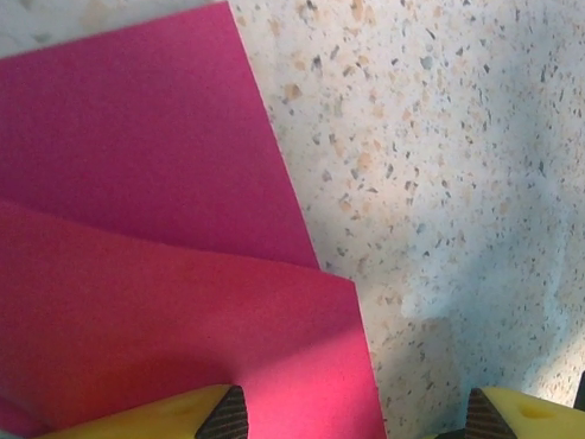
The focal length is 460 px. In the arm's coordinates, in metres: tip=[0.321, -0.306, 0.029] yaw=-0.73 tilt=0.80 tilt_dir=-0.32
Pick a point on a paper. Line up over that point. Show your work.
Paper: pixel (94, 322)
Going straight down, the gripper lands at: (304, 378)
Gap right in the image: about -0.042 m
Gap up in the image: about 0.024 m
Image right, in the arm's axes = (cos(yaw), sin(yaw)) = (cos(-0.73), sin(-0.73)) = (0.745, -0.667)
Image up, in the arm's axes = (-sin(yaw), cos(yaw)) = (0.667, 0.745)
Move = gap right * image right + gap up * image up = -0.042 * (0.745, -0.667) + 0.024 * (0.667, 0.745) = (-0.015, 0.046) m
Goal = tip + move = (0.321, -0.306) + (-0.015, 0.046) = (0.306, -0.260) m
Length of the move = sqrt((-0.015)^2 + 0.046^2) = 0.048 m
Lined up to begin with (within 0.02 m)? 0.048 >= 0.02, so no
